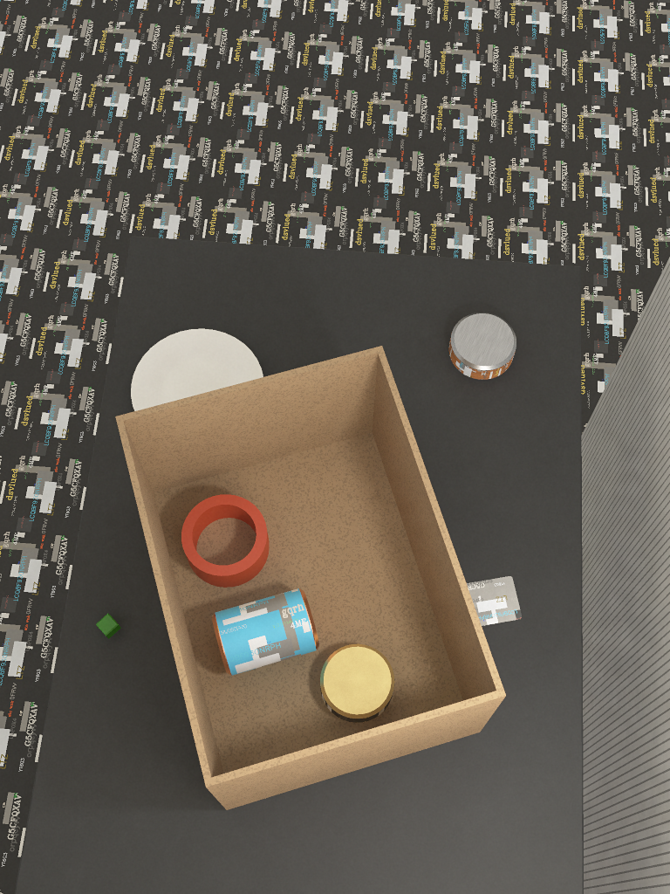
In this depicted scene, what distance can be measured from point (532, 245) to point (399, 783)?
60.79 inches

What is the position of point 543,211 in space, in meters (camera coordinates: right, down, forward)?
(0.470, -0.531, 2.571)

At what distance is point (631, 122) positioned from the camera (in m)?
2.668

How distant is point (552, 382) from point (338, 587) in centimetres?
39.3

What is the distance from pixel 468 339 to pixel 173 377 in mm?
386

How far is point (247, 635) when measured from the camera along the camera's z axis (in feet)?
4.181

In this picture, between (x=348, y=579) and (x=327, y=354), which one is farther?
(x=327, y=354)

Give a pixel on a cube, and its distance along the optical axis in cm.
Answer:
[108,626], 133.7 cm

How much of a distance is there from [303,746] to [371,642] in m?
0.144

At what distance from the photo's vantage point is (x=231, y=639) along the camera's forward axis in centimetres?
127.3

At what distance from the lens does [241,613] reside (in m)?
1.290

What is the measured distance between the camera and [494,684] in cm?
111.1

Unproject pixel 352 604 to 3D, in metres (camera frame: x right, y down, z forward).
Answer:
(0.020, 0.189, 1.363)

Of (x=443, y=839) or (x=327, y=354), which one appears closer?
(x=443, y=839)

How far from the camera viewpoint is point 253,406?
1.282 m

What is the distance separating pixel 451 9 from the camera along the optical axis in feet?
9.200

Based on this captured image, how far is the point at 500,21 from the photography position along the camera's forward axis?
9.149ft

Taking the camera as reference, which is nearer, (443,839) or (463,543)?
(443,839)
